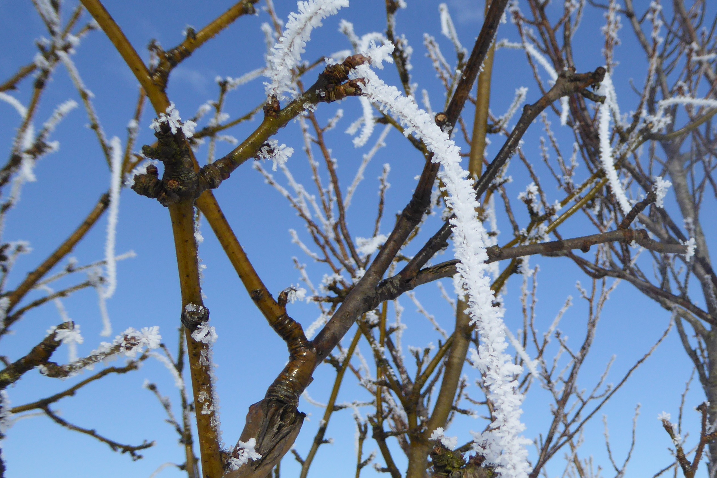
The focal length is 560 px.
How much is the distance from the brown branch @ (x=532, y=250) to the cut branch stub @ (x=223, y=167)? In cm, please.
25 cm
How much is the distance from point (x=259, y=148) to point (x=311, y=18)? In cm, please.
8 cm
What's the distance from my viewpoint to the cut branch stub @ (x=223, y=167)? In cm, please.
32 cm
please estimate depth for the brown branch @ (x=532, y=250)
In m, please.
0.43 m
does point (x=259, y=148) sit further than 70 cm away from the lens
No
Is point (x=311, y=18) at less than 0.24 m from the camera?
No
